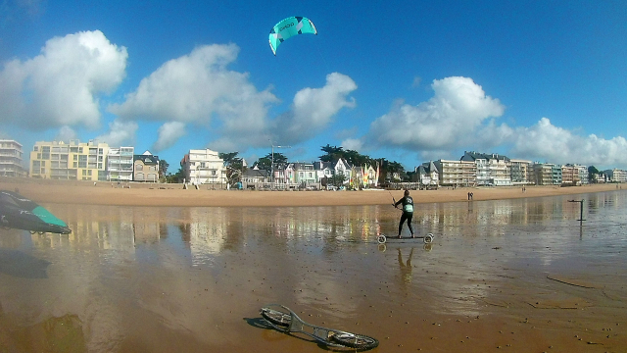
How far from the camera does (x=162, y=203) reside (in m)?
34.3

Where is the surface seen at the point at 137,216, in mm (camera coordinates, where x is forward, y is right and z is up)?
(21969, -10111, -2281)

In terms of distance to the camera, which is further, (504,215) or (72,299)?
(504,215)

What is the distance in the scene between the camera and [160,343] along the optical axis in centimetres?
468

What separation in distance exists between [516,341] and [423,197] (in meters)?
54.3

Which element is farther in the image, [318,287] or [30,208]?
[30,208]

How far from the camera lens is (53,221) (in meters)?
8.91

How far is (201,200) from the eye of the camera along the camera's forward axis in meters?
38.1

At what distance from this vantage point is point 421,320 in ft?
17.9

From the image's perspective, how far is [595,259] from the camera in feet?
31.3

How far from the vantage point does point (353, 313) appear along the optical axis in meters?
5.80

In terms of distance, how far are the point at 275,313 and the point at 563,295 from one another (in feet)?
16.3

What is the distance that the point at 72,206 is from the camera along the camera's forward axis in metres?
23.8

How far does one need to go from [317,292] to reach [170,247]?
21.0 feet

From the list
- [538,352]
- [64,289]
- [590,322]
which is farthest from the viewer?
[64,289]

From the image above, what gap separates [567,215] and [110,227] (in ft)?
85.1

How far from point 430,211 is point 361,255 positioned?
22.2m

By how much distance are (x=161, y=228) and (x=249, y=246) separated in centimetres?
617

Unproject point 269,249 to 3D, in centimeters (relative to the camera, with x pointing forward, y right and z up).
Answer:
(1156, -132, -221)

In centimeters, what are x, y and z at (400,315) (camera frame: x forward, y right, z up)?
(568, 129, -206)

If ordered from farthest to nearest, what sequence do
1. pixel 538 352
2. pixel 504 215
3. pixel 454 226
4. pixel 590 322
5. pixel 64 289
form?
pixel 504 215 → pixel 454 226 → pixel 64 289 → pixel 590 322 → pixel 538 352

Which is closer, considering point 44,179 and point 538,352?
point 538,352

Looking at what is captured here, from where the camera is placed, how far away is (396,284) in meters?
7.43
